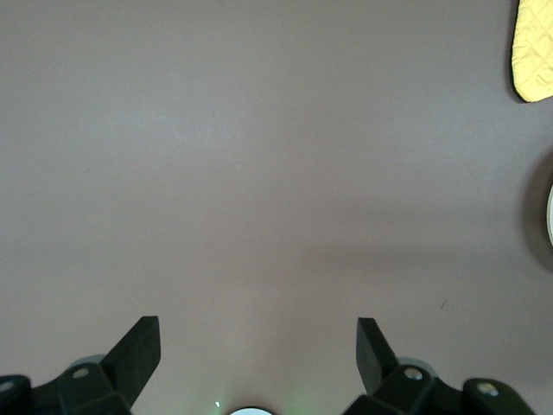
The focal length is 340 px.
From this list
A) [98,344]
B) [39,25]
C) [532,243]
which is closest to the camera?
[39,25]

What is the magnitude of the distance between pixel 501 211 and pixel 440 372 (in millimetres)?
356

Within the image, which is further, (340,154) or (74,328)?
(74,328)

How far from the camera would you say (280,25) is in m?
0.601

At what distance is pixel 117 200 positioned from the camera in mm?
654

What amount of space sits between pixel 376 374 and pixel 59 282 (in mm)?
748

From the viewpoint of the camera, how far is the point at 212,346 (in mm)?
698

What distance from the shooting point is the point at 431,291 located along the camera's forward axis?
0.674m

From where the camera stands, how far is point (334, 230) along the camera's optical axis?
657 millimetres

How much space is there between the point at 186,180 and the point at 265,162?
0.157m

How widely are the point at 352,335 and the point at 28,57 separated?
32.36 inches

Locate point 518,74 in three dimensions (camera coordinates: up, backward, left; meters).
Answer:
(0.244, -0.595, -0.428)

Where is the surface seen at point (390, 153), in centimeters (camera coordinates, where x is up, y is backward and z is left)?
(11.0, -63.4, -21.0)

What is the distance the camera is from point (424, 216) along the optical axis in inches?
25.66

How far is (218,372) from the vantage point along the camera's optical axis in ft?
2.319

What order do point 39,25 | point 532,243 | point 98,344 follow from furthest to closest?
point 98,344, point 532,243, point 39,25

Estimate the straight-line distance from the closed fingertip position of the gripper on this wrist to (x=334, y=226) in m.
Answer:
0.507

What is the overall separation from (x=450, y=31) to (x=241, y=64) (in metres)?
0.383

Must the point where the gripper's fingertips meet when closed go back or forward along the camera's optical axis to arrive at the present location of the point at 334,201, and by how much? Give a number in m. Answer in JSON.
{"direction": "forward", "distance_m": 0.485}

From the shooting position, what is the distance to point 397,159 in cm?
63.6

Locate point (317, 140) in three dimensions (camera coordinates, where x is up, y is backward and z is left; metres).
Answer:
(0.133, -0.631, -0.072)

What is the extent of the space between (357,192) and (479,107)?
10.77 inches

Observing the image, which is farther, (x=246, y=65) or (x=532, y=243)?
(x=532, y=243)

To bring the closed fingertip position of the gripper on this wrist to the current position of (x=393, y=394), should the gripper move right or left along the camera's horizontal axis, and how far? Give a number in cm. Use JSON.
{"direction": "right", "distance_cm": 4.3}

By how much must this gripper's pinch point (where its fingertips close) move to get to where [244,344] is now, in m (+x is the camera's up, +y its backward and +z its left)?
(-0.215, -0.532, 0.061)

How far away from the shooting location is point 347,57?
609mm

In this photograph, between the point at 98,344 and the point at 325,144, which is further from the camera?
the point at 98,344
